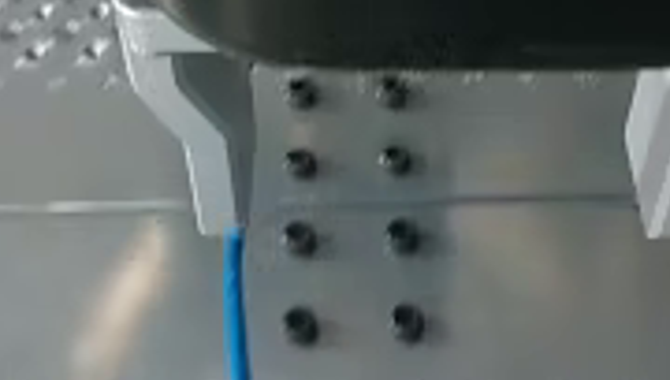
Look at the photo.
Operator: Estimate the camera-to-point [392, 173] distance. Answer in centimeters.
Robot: 35.1 cm
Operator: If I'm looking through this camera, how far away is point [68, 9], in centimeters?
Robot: 40.4 cm
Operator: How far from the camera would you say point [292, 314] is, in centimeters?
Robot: 31.6 cm
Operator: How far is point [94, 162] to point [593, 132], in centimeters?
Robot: 15.9 cm
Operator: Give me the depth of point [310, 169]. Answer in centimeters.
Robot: 35.1 cm
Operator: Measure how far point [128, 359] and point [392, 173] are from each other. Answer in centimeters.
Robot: 9.8 cm
